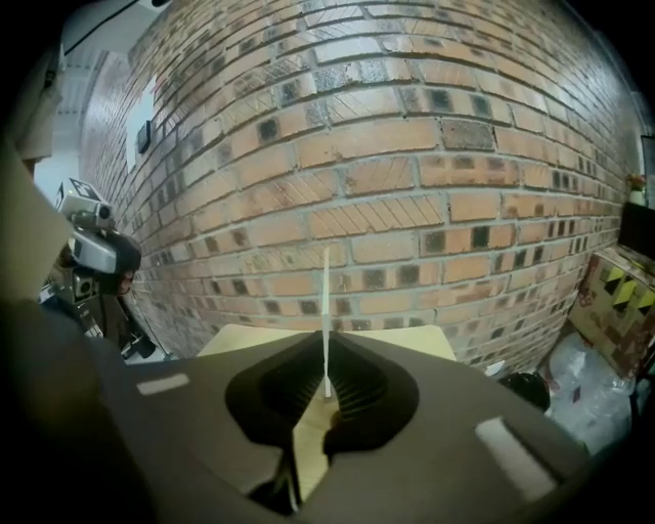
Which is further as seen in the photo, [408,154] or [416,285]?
[416,285]

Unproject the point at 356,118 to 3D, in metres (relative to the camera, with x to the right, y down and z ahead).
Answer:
(0.045, -0.216, 0.191)

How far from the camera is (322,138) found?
0.698ft

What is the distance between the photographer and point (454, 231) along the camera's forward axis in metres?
0.228

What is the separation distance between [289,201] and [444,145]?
0.279 meters

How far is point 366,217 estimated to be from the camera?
0.819 ft

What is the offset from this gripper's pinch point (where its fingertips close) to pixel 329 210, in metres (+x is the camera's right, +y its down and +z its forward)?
(0.009, -0.132, 0.150)

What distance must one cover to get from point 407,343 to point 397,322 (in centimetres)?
5.1

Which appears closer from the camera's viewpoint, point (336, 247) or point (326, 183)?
point (326, 183)

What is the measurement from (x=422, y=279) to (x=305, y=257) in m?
0.232

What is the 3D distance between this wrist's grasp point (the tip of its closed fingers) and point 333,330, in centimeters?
28.3

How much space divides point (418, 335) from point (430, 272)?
0.480ft

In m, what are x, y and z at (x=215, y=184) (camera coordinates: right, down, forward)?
(-0.242, -0.155, 0.272)

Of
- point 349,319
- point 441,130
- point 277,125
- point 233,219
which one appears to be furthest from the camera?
point 349,319

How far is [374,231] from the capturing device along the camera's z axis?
0.842 ft

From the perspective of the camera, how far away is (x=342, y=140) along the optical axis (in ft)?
0.688

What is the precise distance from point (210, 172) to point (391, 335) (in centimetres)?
54.0

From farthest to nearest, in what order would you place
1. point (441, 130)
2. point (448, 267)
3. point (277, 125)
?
1. point (448, 267)
2. point (277, 125)
3. point (441, 130)

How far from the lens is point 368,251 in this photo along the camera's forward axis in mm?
271

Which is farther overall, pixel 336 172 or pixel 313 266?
pixel 313 266

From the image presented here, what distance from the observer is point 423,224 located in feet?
0.773

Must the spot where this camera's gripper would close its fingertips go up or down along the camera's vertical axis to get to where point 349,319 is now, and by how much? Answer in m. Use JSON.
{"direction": "down", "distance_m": 0.092}

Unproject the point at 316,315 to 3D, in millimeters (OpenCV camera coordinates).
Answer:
(-27, 139, 350)

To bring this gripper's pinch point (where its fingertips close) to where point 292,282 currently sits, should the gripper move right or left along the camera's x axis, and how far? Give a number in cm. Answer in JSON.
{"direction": "left", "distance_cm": 7.1}

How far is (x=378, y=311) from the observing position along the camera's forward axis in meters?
0.317

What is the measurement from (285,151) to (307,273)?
231mm

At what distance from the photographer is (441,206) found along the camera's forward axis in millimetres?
218
